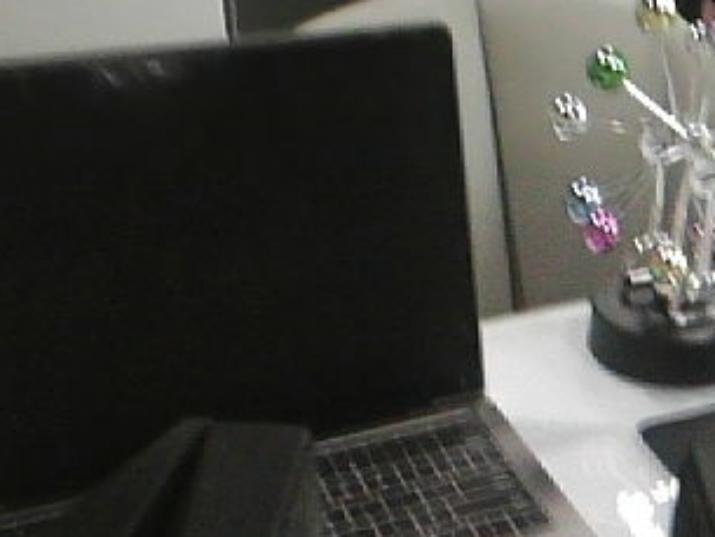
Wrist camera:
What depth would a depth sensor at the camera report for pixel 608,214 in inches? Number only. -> 26.6
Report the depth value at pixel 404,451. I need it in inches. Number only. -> 24.0
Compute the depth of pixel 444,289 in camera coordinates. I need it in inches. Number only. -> 24.8
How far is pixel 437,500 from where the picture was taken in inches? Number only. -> 22.4
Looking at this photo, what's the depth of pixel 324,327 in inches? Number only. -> 24.3
